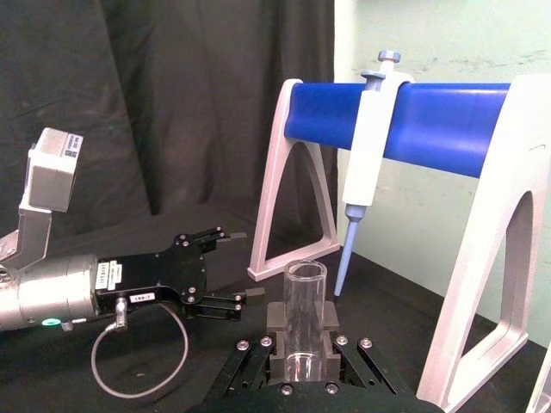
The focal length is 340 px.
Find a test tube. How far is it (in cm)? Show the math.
Location: (301, 360)
Opposite edges: (285, 320), (323, 320)
Span in pixels = 323 - 285 = 38 px
Physical span: about 1.6 cm
Depth = focal length * physical span / span in pixels = 340 * 1.6 / 38 = 14.3 cm
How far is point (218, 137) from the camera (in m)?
0.767
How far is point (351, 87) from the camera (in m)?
0.360
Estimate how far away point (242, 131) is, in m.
0.786
